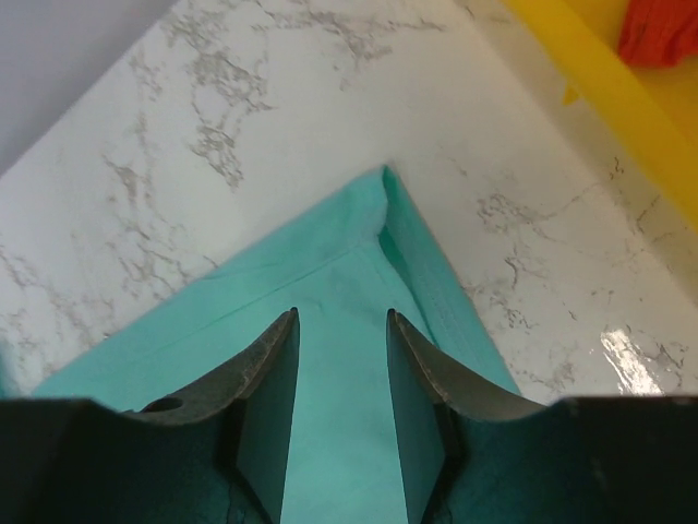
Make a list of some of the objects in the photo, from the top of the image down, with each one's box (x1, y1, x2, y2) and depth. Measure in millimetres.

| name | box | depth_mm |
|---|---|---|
| red cloth | [618, 0, 698, 68] | 157 |
| yellow plastic bin | [503, 0, 698, 229] | 122 |
| teal cloth | [34, 168, 518, 524] | 224 |

